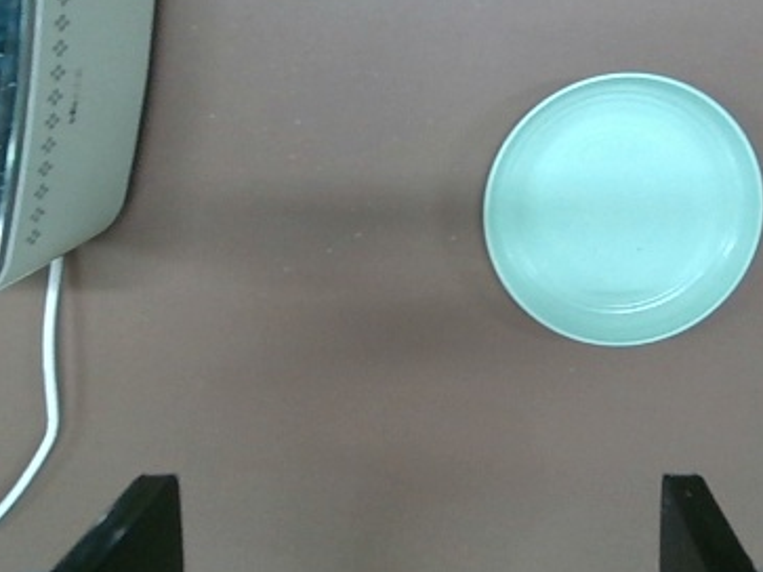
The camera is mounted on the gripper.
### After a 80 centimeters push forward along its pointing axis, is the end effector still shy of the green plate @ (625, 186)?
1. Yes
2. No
2. No

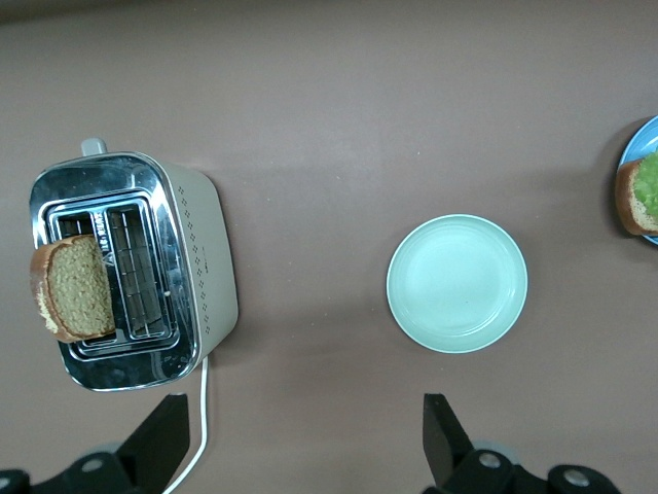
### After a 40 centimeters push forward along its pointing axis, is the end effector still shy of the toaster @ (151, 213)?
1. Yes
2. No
2. No

